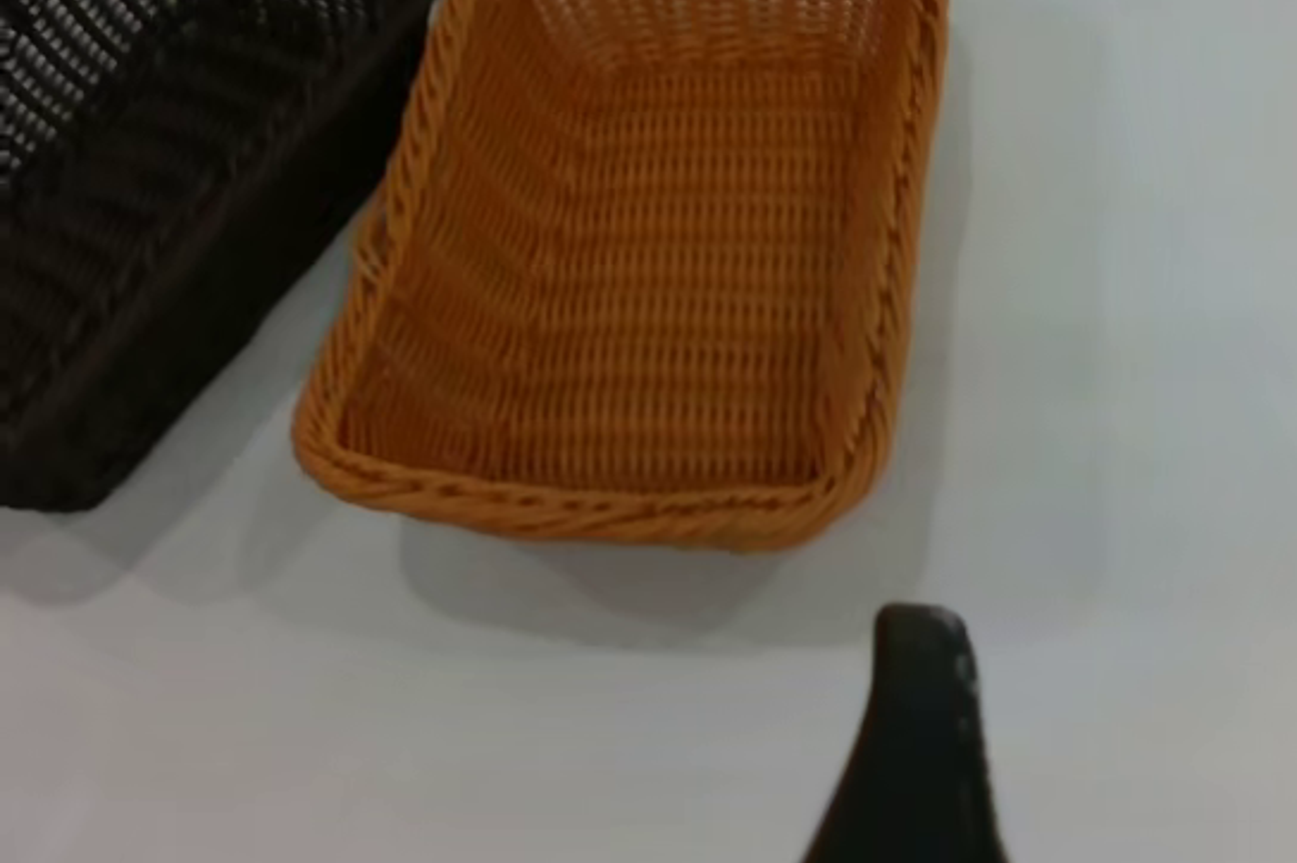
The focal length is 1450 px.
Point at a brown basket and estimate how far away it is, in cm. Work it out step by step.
Pixel: (628, 315)
Opposite edges: (395, 157), (915, 222)
Apparent span = sqrt((915 - 395)^2 + (222 - 157)^2) = 524 px
Real span: about 19.4 cm
Depth = focal length * real span / apparent span = 1450 * 19.4 / 524 = 53.7 cm
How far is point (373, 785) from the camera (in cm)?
50.0
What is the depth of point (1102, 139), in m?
0.587
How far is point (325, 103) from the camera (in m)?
0.573
